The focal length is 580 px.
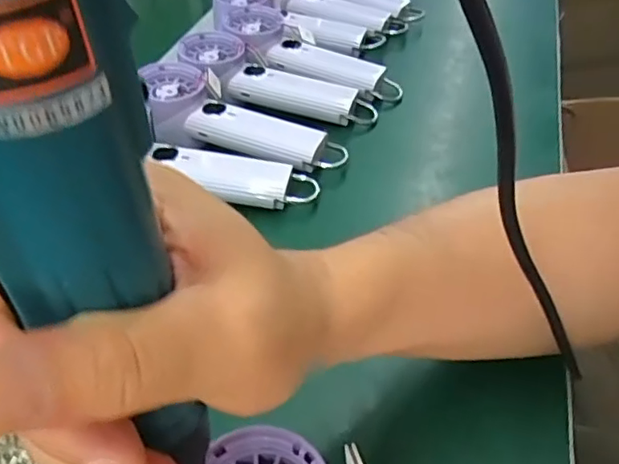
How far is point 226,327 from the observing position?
5.65 inches

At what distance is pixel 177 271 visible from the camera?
0.153m

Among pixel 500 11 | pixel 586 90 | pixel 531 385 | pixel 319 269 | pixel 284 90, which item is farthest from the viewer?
pixel 586 90

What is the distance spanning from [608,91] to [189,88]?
6.377ft

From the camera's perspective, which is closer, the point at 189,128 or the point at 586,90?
the point at 189,128

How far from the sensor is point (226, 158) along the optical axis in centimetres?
46.3

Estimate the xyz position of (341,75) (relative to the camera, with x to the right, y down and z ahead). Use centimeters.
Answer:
(3.1, -15.4, 57.1)

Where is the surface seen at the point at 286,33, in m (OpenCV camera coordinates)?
(-0.024, -0.203, 0.594)

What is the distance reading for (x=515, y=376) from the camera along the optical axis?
1.003ft

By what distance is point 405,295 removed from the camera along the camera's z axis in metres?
0.226

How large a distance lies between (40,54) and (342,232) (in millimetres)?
384

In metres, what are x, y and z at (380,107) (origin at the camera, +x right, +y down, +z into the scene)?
(0.068, -0.118, 0.552)

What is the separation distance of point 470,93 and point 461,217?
34.9cm

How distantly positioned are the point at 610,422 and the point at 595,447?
0.309m

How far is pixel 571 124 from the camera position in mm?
1174

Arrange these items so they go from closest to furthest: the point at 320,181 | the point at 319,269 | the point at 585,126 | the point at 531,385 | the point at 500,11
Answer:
the point at 319,269 < the point at 531,385 < the point at 320,181 < the point at 500,11 < the point at 585,126

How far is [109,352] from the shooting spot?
0.406 feet

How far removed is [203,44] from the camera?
0.568 metres

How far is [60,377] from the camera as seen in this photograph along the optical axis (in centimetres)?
11.8

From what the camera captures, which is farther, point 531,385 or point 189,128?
point 189,128

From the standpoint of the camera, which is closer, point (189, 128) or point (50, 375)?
point (50, 375)

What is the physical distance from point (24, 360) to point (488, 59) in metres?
0.125

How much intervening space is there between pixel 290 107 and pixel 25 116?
0.461 meters
